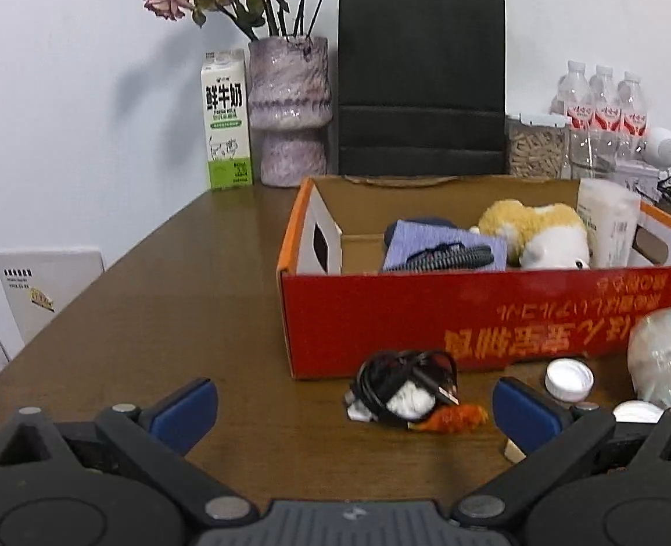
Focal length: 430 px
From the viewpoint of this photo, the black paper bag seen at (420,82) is 0.61 m away.
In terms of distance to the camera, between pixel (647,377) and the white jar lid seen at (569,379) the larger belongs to the white jar lid seen at (569,379).
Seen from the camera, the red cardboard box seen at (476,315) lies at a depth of 0.23 m.
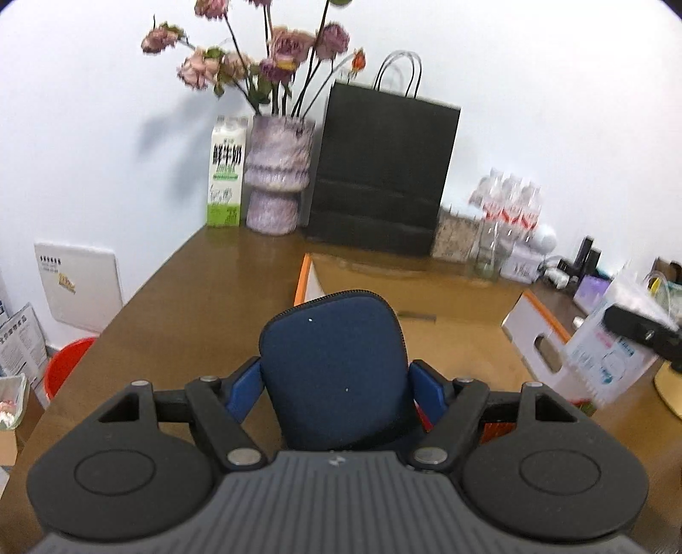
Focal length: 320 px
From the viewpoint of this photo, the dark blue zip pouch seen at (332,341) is 0.13 m away.
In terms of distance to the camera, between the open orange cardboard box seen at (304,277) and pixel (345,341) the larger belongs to the open orange cardboard box seen at (304,277).
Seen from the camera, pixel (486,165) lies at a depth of 0.69 m.
